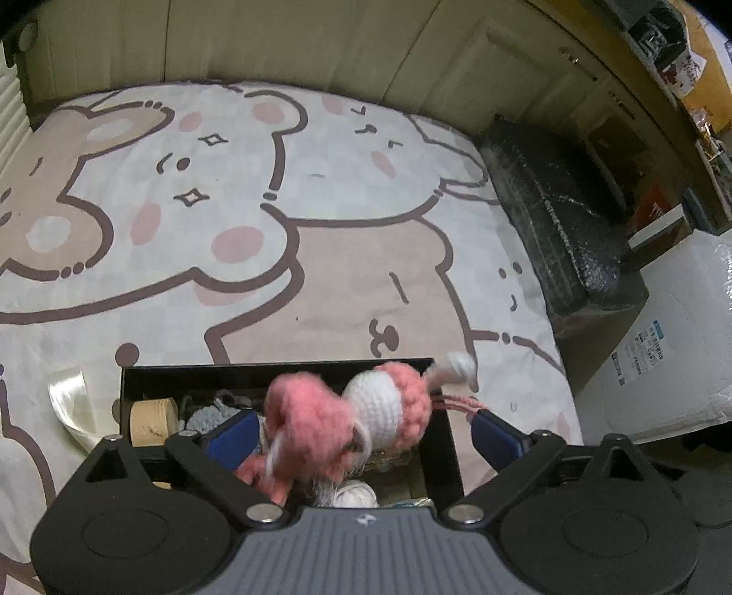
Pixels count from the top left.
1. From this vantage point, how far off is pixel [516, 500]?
6.3 cm.
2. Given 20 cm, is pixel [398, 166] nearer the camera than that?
No.
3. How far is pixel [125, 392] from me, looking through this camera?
14.7 cm.
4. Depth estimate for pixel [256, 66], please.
37.2 cm.
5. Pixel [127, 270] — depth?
23.4 cm.
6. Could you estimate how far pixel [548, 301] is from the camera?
43.6 cm.
